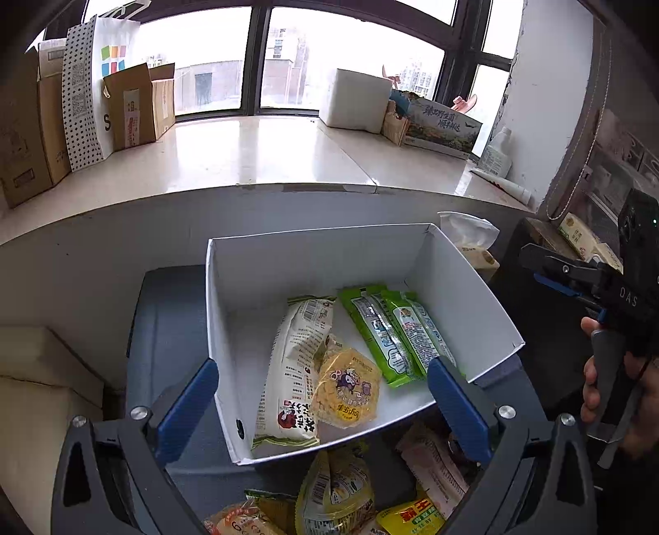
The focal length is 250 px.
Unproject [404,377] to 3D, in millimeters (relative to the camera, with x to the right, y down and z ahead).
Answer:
(94, 110, 277)

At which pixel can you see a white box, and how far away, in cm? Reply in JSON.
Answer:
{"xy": [354, 99], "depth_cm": 54.3}

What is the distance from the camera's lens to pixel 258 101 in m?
0.63

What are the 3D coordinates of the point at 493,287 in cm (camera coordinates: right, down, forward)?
(58.7, 0.6, 74.4)

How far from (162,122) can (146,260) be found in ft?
1.39

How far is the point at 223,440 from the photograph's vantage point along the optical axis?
21.1 cm

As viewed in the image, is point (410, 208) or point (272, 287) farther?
point (410, 208)

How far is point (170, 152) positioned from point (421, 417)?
0.60 m

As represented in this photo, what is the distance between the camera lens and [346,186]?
34.7 cm

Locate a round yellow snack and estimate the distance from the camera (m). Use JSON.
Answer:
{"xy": [346, 389], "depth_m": 0.233}

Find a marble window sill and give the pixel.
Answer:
(255, 157)

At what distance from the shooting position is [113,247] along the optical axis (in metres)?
0.29

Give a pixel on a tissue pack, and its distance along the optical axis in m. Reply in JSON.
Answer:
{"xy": [470, 239], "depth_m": 0.362}

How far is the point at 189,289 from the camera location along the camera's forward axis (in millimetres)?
336

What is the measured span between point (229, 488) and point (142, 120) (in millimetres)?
701

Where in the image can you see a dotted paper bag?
(95, 87)

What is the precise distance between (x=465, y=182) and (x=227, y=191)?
50.7cm

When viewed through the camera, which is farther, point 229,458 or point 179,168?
point 179,168

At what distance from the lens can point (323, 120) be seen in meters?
0.62

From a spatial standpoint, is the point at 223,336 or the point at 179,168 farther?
the point at 179,168

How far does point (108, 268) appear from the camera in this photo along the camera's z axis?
307mm

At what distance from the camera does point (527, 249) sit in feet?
0.45

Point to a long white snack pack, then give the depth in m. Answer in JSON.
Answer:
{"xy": [295, 362], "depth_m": 0.237}
